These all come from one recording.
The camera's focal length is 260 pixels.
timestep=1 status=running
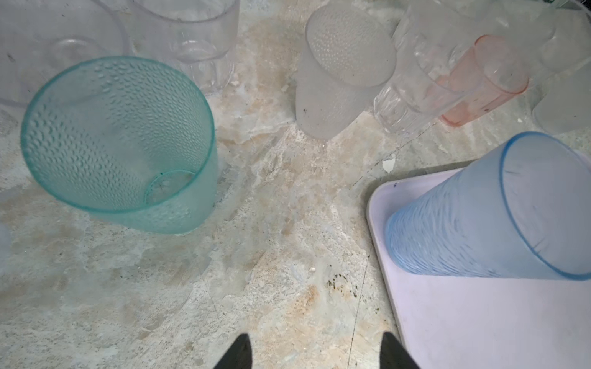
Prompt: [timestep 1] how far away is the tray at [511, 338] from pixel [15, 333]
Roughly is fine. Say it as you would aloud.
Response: Four hundred twenty-nine millimetres

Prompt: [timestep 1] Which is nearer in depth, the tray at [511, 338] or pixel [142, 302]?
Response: Pixel [142, 302]

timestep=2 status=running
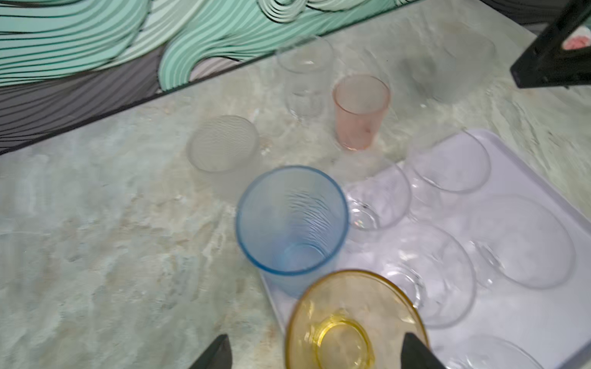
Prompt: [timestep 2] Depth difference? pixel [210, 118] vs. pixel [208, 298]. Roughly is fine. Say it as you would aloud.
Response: One hundred fifty-three millimetres

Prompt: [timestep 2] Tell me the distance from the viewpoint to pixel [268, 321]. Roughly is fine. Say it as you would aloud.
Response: Two hundred eighty-five millimetres

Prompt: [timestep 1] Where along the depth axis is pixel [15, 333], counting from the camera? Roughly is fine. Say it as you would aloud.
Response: One hundred ninety millimetres

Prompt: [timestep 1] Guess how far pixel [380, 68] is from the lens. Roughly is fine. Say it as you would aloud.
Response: Two hundred four millimetres

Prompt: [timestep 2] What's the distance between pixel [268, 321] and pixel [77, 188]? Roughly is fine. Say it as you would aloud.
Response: Three hundred forty-two millimetres

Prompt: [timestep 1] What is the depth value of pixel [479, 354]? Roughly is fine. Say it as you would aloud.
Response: Two hundred thirty-eight millimetres

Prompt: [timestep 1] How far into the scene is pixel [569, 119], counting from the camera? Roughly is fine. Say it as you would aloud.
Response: Three hundred twenty-eight millimetres

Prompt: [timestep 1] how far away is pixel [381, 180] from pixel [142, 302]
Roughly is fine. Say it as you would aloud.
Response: Two hundred forty-seven millimetres

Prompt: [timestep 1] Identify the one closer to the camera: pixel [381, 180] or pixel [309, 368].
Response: Pixel [309, 368]

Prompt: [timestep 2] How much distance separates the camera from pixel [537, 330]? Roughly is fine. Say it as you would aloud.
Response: Two hundred forty-five millimetres

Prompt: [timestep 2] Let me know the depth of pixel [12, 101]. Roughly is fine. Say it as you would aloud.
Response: Four hundred fifty-three millimetres

